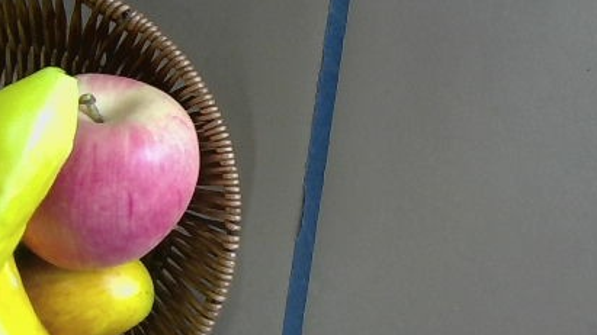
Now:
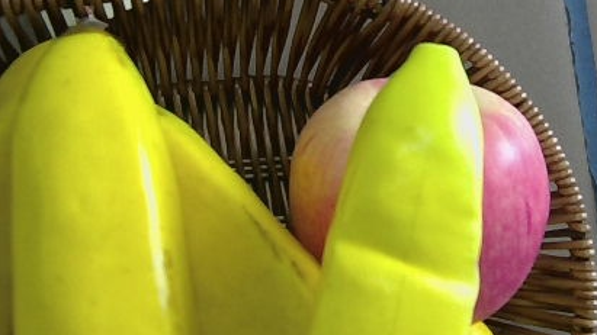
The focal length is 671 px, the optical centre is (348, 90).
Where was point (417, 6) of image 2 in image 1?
[149, 26]
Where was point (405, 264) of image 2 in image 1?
out of view
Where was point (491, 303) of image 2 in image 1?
[101, 257]
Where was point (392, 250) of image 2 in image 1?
out of view
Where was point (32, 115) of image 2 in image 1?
out of view
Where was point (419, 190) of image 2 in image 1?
out of view
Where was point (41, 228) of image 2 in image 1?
out of view
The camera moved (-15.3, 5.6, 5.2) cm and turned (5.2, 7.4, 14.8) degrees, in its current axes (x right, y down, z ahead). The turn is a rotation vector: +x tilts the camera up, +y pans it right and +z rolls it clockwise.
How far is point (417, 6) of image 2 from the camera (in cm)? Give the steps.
In image 1: (149, 26)
Lens distortion: small
With the camera's turn undone = (149, 26) rotated by (-5.2, -7.4, -14.8) degrees = (49, 152)
Disparity in x = 49 − 417 = -368 px
Pixels from centre = 49 − 348 = -299 px
Depth = (focal length × move right − pixels from centre × move ahead) / disparity = (671 × (-15.3) − (-299) × 5.2) / (-368) = (-10266.3 − (-1554.8)) / (-368) = -8711.5 / (-368) = 23.7 cm
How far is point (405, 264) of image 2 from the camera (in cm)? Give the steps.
In image 1: out of view, so can't triangulate
Depth ≈ 14.1 cm
